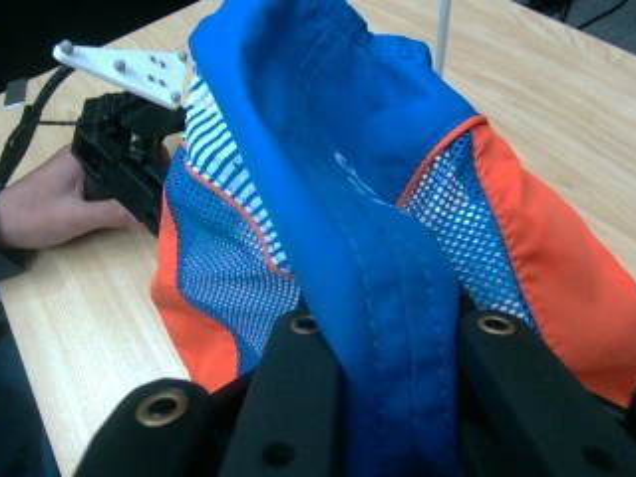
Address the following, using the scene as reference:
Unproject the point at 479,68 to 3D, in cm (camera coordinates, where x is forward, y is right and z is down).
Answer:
(43.2, 16.5, -17.3)

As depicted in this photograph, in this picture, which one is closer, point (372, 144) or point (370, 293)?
point (370, 293)

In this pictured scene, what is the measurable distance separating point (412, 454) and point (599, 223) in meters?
0.32

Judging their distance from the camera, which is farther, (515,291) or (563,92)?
(563,92)

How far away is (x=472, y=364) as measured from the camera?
6.9 cm

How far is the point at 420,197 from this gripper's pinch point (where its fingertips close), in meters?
0.02

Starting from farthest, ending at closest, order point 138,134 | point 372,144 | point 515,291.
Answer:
point 138,134
point 372,144
point 515,291

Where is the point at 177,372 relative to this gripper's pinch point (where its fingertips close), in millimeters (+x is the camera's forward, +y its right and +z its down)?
(188, -109, 86)

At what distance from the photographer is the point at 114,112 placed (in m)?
0.29

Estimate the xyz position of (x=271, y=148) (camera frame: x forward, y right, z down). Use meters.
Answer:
(0.084, -0.009, -0.017)

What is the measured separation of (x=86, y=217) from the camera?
335 millimetres

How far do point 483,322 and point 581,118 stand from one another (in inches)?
15.36

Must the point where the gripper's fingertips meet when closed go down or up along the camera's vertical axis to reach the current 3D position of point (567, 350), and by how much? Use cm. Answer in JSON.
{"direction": "down", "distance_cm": 2.1}

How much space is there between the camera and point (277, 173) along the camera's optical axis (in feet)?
0.27

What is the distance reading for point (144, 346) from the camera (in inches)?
12.37

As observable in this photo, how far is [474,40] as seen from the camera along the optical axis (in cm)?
45.9

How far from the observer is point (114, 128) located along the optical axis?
299 mm

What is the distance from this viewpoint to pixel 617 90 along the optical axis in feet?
1.29

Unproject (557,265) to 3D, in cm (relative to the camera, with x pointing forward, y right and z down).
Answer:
(10.2, 5.8, 0.7)

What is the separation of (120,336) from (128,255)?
7.1 centimetres

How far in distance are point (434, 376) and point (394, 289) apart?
0.63 inches

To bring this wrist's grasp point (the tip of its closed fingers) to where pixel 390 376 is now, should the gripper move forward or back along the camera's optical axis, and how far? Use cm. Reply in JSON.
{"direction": "back", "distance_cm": 4.2}

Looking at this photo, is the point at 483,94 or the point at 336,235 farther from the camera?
the point at 483,94

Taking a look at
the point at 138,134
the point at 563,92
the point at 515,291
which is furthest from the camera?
the point at 563,92

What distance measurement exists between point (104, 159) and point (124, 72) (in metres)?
0.07

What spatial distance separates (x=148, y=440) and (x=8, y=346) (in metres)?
0.42

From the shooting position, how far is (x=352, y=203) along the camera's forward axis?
8.3cm
